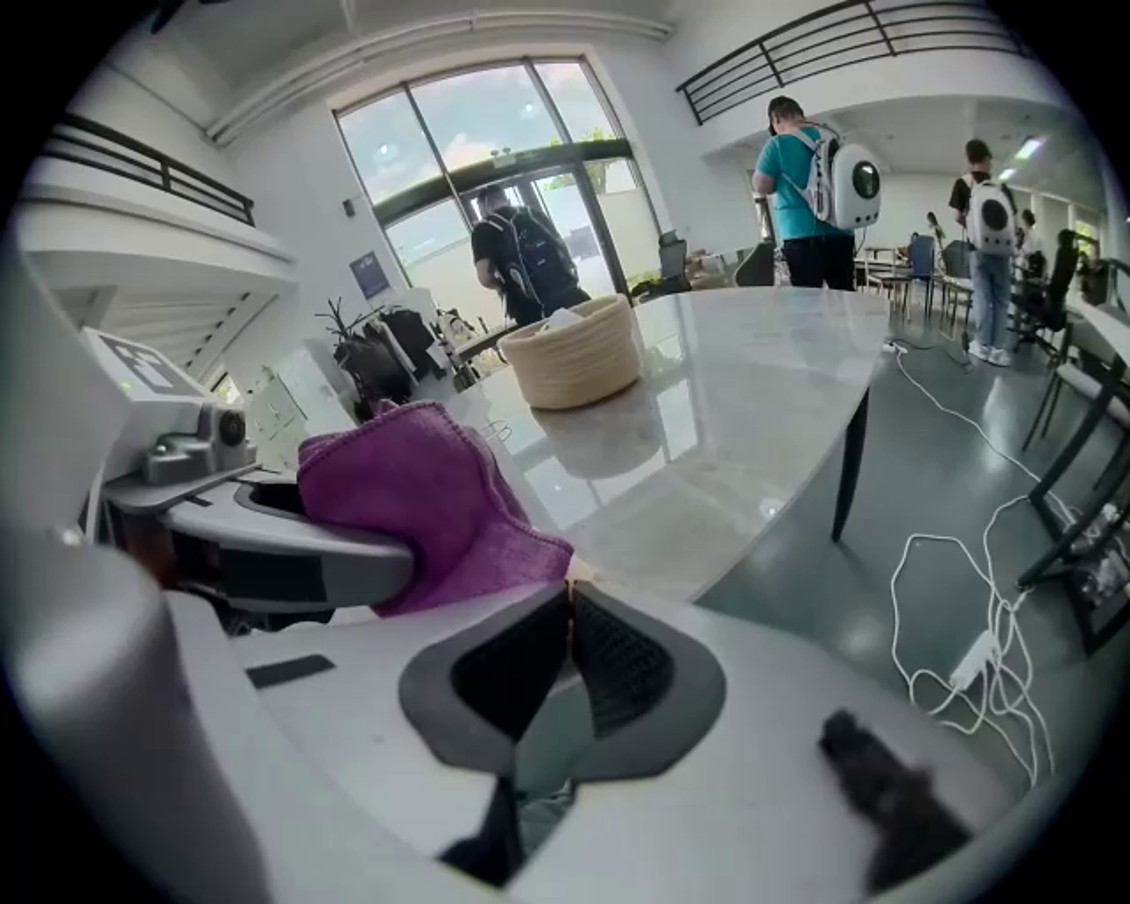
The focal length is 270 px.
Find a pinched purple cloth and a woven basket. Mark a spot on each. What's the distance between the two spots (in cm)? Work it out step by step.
Pinched purple cloth: pixel (382, 459), depth: about 9.8 cm
Woven basket: pixel (574, 366), depth: about 25.6 cm
Offset in the image plane: about 11.9 cm
Depth offset = 25.6 - 9.8 = 15.8 cm
Straight-line distance = sqrt(offset in the image plane^2 + depth offset^2) = sqrt(11.9^2 + 15.8^2) = 19.8 cm
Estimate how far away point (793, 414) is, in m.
0.171
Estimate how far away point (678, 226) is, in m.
2.997
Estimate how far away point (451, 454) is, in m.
0.110
